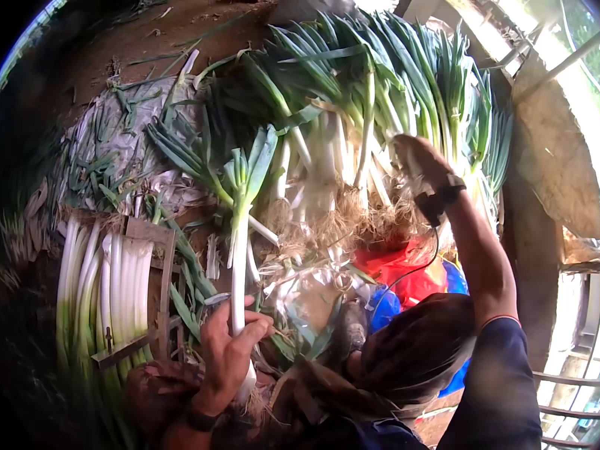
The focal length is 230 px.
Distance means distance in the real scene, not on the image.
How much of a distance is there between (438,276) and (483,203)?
280mm

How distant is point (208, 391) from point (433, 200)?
0.47 metres

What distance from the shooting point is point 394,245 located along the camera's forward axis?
2.162ft

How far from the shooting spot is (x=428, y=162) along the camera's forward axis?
370 mm

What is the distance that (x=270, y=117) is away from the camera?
0.67 meters

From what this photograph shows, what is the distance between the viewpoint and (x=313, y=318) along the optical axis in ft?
2.28

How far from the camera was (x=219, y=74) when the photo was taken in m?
0.83

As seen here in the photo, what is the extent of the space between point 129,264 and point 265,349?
479mm

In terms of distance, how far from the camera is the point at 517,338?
0.15 meters

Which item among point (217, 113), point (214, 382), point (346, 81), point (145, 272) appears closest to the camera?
point (214, 382)

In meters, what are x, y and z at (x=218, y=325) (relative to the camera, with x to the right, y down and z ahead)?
(-0.104, 0.126, 0.258)

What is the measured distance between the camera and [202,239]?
28.40 inches

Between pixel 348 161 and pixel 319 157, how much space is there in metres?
0.08

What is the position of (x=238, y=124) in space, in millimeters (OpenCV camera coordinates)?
(-216, -343, 720)

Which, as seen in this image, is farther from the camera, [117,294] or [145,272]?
[145,272]

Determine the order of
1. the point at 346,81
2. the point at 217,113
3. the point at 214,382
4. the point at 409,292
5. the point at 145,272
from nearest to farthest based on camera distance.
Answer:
the point at 214,382 < the point at 145,272 < the point at 346,81 < the point at 409,292 < the point at 217,113

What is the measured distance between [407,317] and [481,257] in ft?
0.52

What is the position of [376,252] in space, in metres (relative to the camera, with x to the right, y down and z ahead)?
(0.247, 0.088, 0.721)

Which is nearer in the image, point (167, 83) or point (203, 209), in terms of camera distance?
point (203, 209)

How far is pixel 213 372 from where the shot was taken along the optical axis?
0.734 ft

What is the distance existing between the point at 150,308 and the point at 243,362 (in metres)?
0.65

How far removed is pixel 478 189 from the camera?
563 millimetres
